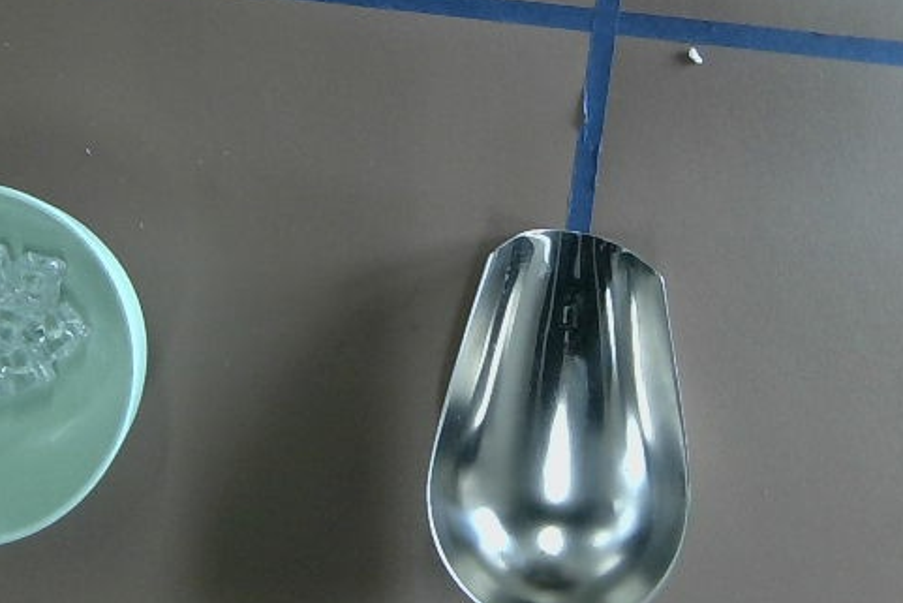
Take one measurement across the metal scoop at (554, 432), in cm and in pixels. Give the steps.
True size ~ 9.6 cm
Edge pixels: (438, 432), (684, 432)
Size in pixels = 684 - 438 = 246 px
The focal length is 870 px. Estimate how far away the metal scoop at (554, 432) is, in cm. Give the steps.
Depth = focal length * true size / size in pixels = 870 * 9.6 / 246 = 34.0 cm
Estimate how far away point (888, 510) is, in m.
0.354
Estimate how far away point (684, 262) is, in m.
0.361
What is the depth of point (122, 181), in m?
0.376
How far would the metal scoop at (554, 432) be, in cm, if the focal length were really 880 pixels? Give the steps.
Depth = focal length * true size / size in pixels = 880 * 9.6 / 246 = 34.3 cm
